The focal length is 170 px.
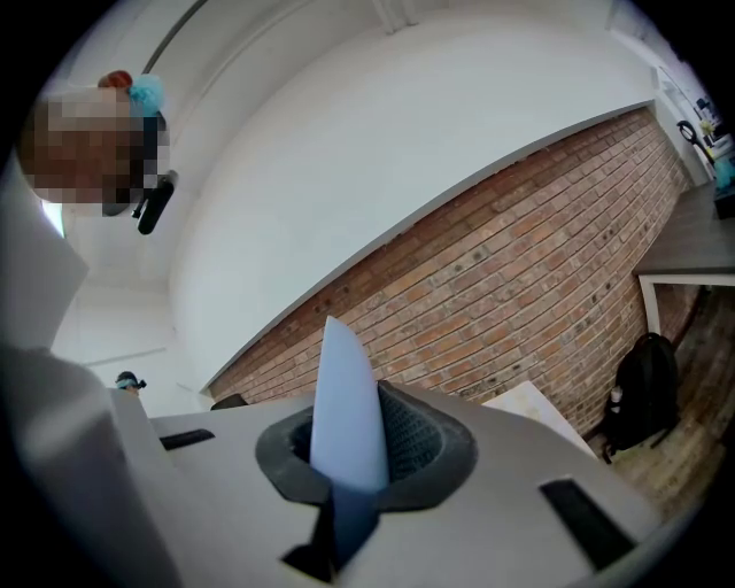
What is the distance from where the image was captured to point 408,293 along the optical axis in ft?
2.364

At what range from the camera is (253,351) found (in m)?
1.162

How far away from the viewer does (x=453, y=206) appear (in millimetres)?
637

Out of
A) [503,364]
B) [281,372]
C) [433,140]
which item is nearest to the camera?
[433,140]

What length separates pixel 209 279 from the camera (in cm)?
112.1

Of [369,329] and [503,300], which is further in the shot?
[369,329]

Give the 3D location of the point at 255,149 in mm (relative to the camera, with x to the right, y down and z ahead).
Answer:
(-782, -990, 863)

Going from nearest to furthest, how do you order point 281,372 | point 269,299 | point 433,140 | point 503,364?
point 433,140 < point 503,364 < point 269,299 < point 281,372

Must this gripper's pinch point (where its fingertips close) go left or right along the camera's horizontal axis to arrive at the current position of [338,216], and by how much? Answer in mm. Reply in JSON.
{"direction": "left", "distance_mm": 120}

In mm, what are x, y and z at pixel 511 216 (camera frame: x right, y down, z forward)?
(576, -312, 552)

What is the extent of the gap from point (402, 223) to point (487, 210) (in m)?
0.368

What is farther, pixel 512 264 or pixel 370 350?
pixel 370 350

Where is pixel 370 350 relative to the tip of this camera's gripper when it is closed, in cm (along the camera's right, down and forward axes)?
(1.3, 21.6, 68.5)

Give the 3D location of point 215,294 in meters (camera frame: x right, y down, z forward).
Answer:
(-1.193, 0.008, 1.090)

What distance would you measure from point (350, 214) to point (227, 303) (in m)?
1.056

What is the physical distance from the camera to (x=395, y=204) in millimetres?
586

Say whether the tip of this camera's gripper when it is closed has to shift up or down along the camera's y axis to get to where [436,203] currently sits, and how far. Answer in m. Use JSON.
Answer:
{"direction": "up", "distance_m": 0.383}

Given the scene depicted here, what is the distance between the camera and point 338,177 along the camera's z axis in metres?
0.661

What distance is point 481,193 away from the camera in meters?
0.589

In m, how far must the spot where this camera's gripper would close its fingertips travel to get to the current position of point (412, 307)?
0.637

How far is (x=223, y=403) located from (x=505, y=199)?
237.7cm

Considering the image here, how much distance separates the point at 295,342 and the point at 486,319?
989 mm

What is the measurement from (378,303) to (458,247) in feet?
1.358

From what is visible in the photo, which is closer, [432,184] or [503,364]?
[432,184]

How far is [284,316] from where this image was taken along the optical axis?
0.891 meters

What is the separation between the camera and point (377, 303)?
0.771 meters

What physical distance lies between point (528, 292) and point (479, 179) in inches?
18.72
